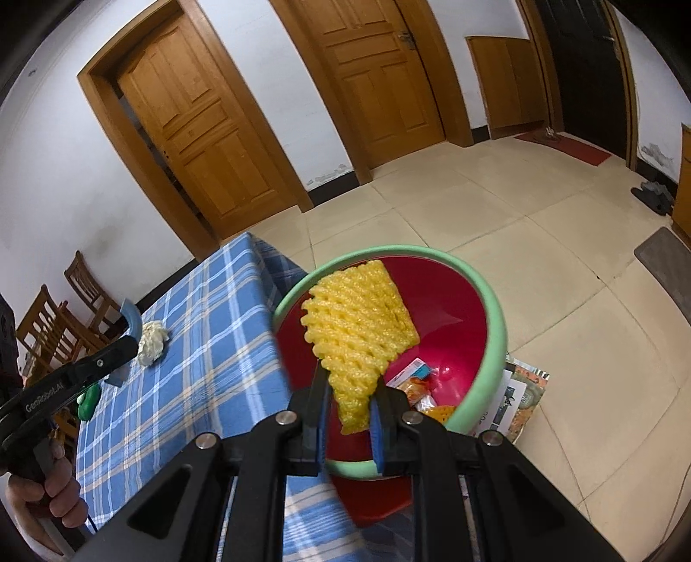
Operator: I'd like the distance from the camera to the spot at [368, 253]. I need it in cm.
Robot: 30.5 cm
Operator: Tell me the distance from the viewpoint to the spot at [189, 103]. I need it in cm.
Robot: 121.4 cm
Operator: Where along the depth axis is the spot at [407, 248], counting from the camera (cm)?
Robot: 28.1 cm
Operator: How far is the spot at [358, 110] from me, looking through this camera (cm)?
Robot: 153.0 cm
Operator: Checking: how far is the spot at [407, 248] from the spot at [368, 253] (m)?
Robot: 0.048 m
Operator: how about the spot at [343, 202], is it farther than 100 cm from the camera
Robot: Yep
